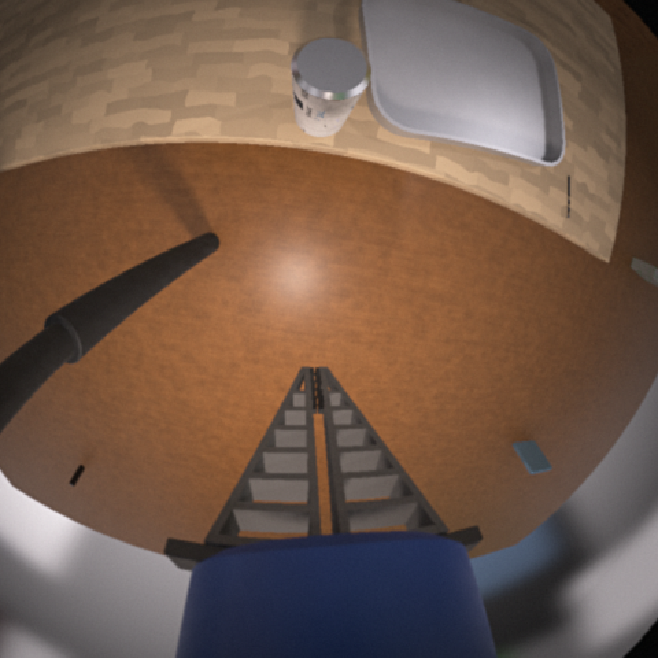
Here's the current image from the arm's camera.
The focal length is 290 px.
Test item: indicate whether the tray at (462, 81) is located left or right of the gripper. Pretty sure it's right.
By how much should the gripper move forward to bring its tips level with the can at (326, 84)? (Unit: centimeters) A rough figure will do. Approximately 6 cm.
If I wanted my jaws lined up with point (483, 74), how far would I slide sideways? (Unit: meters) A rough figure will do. 0.22 m right.
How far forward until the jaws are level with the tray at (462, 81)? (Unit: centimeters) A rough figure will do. 19 cm in the pointing direction.
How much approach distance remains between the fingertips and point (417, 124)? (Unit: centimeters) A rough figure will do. Close to 19 cm.
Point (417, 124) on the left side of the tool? No
